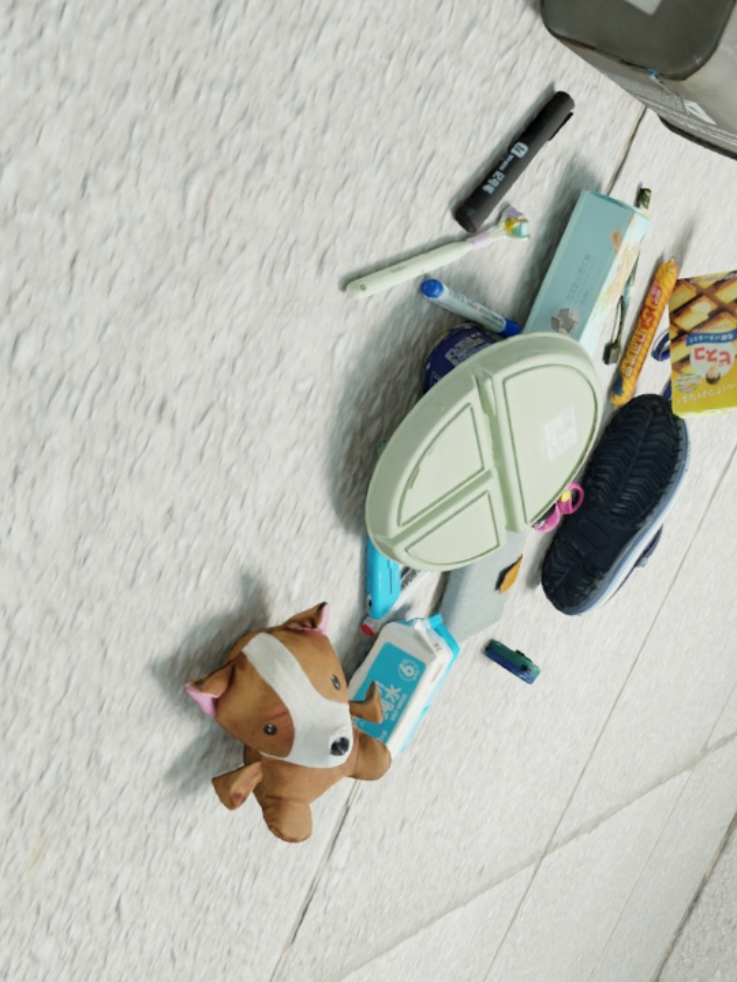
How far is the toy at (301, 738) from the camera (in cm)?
94.6
